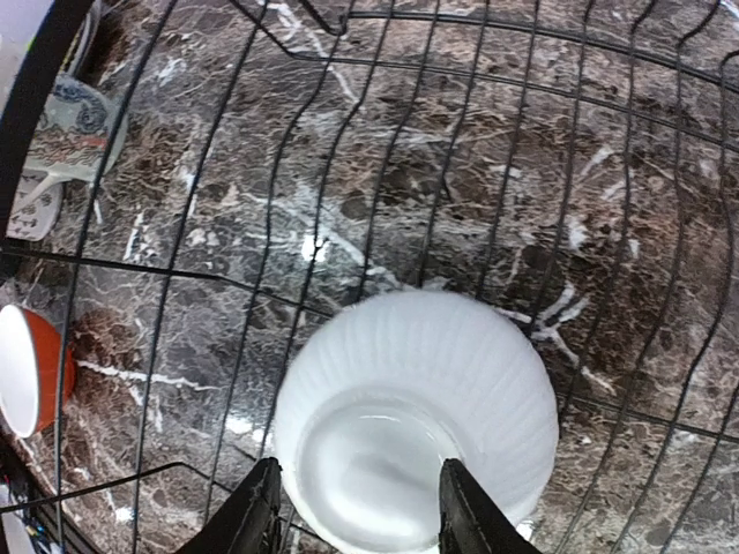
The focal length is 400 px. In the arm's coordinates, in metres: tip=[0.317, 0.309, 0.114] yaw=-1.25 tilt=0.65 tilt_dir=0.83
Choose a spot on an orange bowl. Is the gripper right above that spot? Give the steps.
Orange bowl: at (29, 339)
Going straight down, the gripper lands at: (371, 467)
Gap right in the image ≈ -0.288 m
Gap up in the image ≈ 0.020 m
Image right, in the arm's axes = (cos(yaw), sin(yaw)) = (cos(-1.25), sin(-1.25)) = (0.315, -0.949)
Image up, in the arm's axes = (-sin(yaw), cos(yaw)) = (0.949, 0.315)
Move = gap right × image right + gap up × image up = -0.288 × (0.315, -0.949) + 0.020 × (0.949, 0.315) = (-0.072, 0.280) m
New position = tip + move = (0.317, 0.309) + (-0.072, 0.280) = (0.245, 0.589) m
Distance to move = √((-0.072)² + 0.280²) = 0.289 m
Lined up (within 0.02 m)? 0.289 ≥ 0.02, so no
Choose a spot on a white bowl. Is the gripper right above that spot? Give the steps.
White bowl: at (417, 380)
Going straight down, the gripper lands at: (371, 467)
Gap right in the image ≈ 0.010 m
Gap up in the image ≈ 0.024 m
Image right, in the arm's axes = (cos(yaw), sin(yaw)) = (cos(-1.25), sin(-1.25)) = (0.315, -0.949)
Image up, in the arm's axes = (-sin(yaw), cos(yaw)) = (0.949, 0.315)
Move = gap right × image right + gap up × image up = 0.010 × (0.315, -0.949) + 0.024 × (0.949, 0.315) = (0.026, -0.002) m
New position = tip + move = (0.317, 0.309) + (0.026, -0.002) = (0.343, 0.307) m
Distance to move = √(0.026² + (-0.002)²) = 0.026 m
Lined up (within 0.02 m)? 0.026 ≥ 0.02, so no
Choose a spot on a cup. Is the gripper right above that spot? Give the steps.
Cup: at (77, 118)
Going straight down, the gripper lands at: (371, 467)
Gap right in the image ≈ -0.241 m
Gap up in the image ≈ 0.189 m
Image right, in the arm's axes = (cos(yaw), sin(yaw)) = (cos(-1.25), sin(-1.25)) = (0.315, -0.949)
Image up, in the arm's axes = (-sin(yaw), cos(yaw)) = (0.949, 0.315)
Move = gap right × image right + gap up × image up = -0.241 × (0.315, -0.949) + 0.189 × (0.949, 0.315) = (0.103, 0.288) m
New position = tip + move = (0.317, 0.309) + (0.103, 0.288) = (0.420, 0.597) m
Distance to move = √(0.103² + 0.288²) = 0.306 m
Lined up (within 0.02 m)? 0.306 ≥ 0.02, so no
